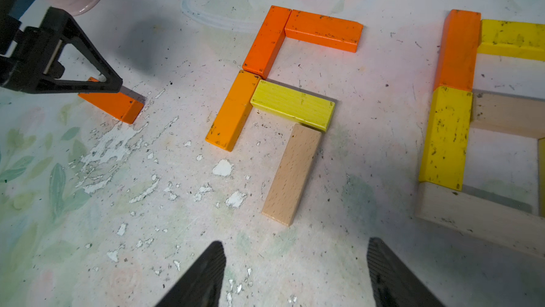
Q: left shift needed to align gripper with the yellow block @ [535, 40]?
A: No.
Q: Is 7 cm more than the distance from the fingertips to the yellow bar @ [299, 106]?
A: No.
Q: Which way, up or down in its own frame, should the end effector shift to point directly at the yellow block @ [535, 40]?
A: Up.
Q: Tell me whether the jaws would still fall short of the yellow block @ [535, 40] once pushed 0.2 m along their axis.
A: No.
